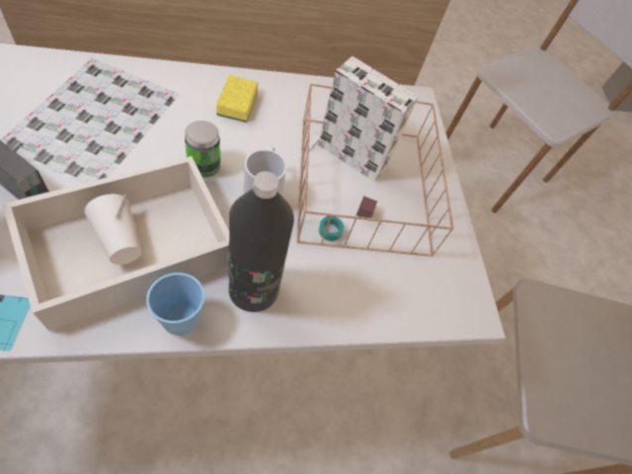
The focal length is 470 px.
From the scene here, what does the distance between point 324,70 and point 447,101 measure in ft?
4.06

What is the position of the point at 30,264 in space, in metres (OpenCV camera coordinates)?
(-0.434, 0.041, 0.745)

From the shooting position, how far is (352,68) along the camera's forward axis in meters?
0.88

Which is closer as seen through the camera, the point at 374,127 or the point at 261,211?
the point at 261,211

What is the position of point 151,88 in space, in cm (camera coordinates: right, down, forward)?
(-35.8, -32.6, 105.1)

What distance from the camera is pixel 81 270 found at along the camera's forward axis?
2.647 feet

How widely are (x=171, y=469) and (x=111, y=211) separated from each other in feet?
2.82

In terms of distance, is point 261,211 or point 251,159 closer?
point 261,211

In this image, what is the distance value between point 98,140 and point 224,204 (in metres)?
0.28

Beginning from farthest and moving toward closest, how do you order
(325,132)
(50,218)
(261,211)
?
(325,132) > (50,218) > (261,211)

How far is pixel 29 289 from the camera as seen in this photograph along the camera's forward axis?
0.70 m

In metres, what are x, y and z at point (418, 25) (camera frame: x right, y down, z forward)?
(0.267, -0.553, 1.203)

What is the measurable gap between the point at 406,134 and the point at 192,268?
0.60 m

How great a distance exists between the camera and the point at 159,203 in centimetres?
89.7

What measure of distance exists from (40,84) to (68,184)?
27.0cm

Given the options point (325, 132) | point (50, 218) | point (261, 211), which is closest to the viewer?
point (261, 211)

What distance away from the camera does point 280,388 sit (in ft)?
4.83

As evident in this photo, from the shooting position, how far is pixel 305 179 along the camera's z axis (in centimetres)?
85.2

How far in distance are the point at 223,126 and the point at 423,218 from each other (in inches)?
18.65

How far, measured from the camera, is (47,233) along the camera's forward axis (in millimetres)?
832

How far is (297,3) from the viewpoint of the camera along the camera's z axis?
3.730 ft

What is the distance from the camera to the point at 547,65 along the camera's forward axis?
1850mm

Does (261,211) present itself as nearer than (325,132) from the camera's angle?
Yes
